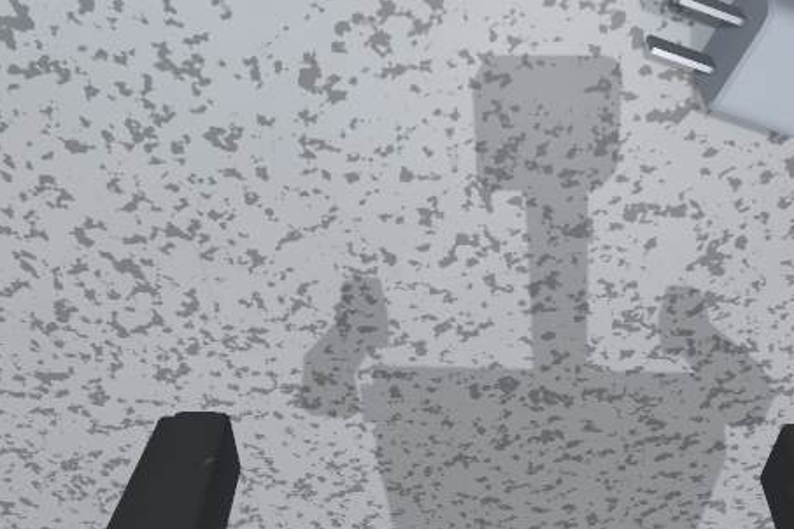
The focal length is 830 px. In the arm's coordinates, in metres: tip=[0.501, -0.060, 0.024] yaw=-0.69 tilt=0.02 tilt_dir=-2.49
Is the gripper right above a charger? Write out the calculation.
Charger: at (773, 56)
Going straight down, the gripper lands at: (489, 69)
Gap right in the picture ~ 0.060 m
Gap up in the picture ~ 0.017 m
Picture right, in the arm's axes = (cos(yaw), sin(yaw)) = (cos(-0.69), sin(-0.69)) = (0.771, -0.637)
Picture up, in the arm's axes = (-sin(yaw), cos(yaw)) = (0.637, 0.771)
Move = gap right * picture right + gap up * picture up = 0.060 * (0.771, -0.637) + 0.017 * (0.637, 0.771) = (0.057, -0.025) m
New position = tip + move = (0.501, -0.060) + (0.057, -0.025) = (0.558, -0.085) m
Distance to move = sqrt(0.057**2 + (-0.025)**2) = 0.062 m
Lined up (within 0.02 m)? 0.062 >= 0.02, so no
